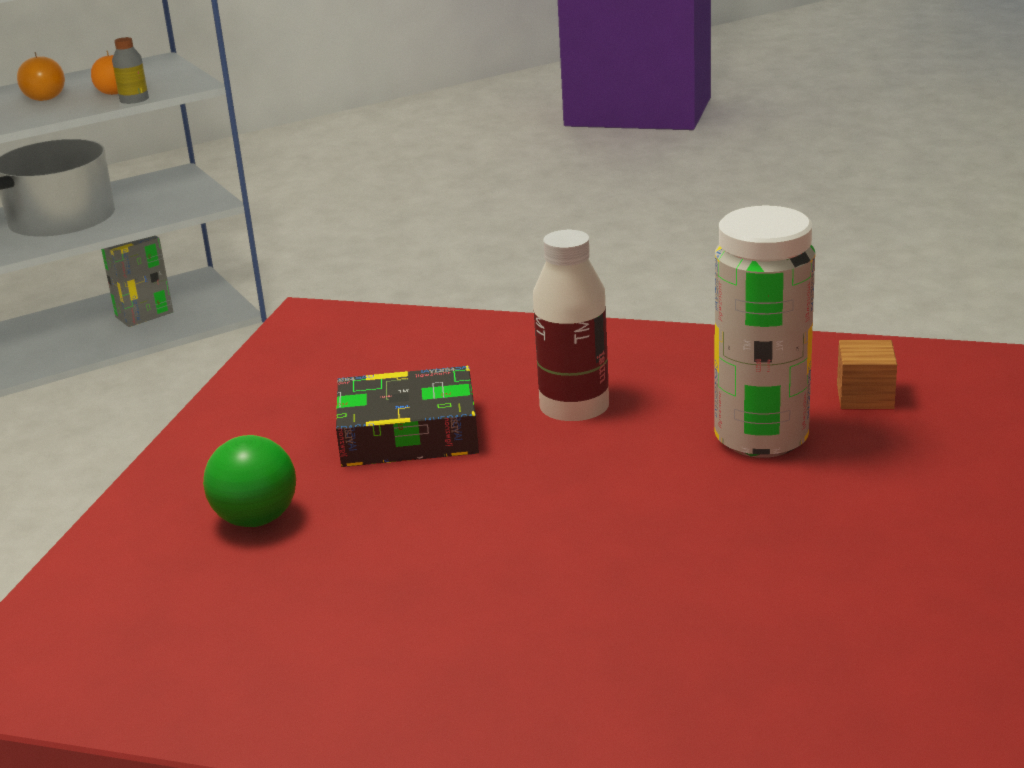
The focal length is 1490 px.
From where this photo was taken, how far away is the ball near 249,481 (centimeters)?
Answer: 89.5 cm
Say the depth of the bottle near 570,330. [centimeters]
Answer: 98.8 cm
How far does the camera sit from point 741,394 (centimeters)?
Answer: 94.0 cm
